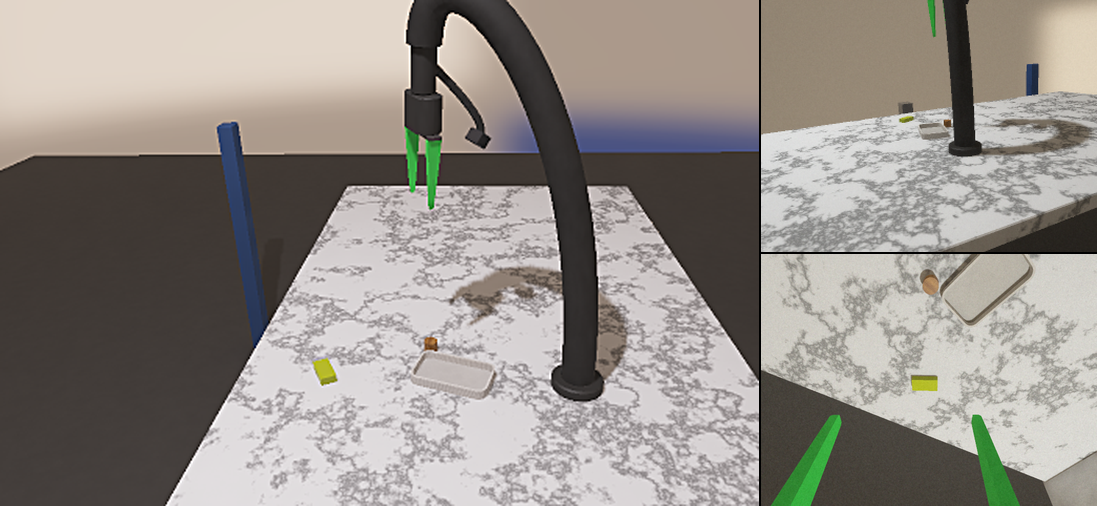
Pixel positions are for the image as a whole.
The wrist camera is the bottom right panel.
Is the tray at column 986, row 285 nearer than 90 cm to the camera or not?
yes
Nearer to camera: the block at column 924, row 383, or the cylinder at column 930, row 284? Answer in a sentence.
Out of the block at column 924, row 383 and the cylinder at column 930, row 284, closest to the camera is the cylinder.
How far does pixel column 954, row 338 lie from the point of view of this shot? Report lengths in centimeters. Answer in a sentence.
From where the picture was taken, pixel column 954, row 338 is about 44.2 cm away.
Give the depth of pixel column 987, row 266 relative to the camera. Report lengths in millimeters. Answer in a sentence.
The z-distance from the camera to pixel column 987, row 266 is 361 mm.
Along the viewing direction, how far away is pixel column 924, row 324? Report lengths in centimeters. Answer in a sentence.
The depth of pixel column 924, row 324 is 42.7 cm.
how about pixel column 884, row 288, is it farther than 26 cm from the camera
yes
